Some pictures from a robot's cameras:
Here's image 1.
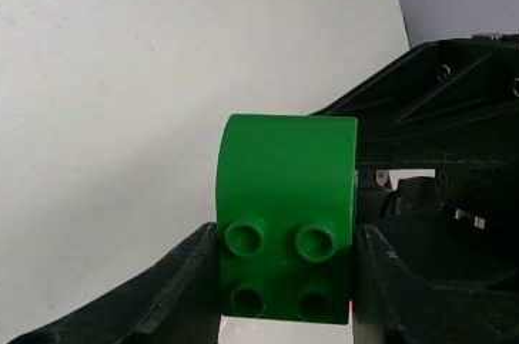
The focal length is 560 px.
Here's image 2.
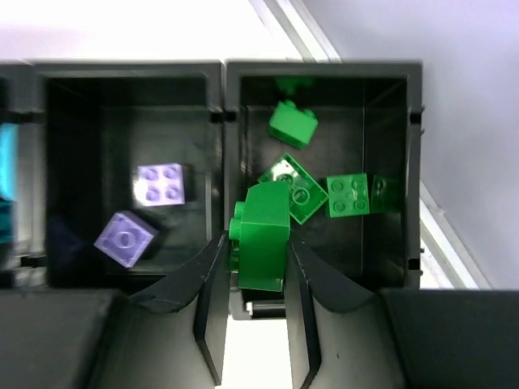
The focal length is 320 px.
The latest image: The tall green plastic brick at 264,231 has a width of 2.4 centimetres.
